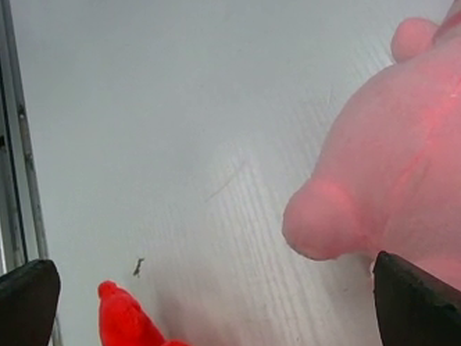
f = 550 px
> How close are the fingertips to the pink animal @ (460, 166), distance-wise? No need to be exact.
11 cm
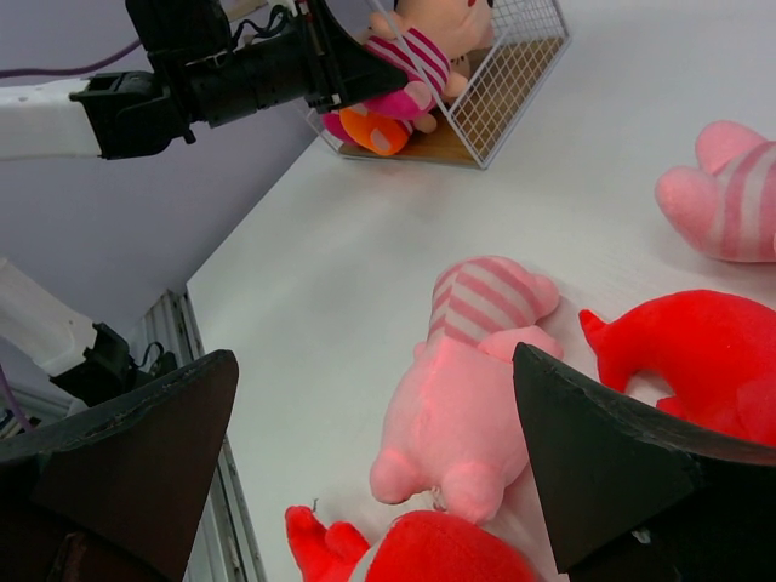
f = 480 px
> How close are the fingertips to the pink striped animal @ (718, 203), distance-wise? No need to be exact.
25 cm
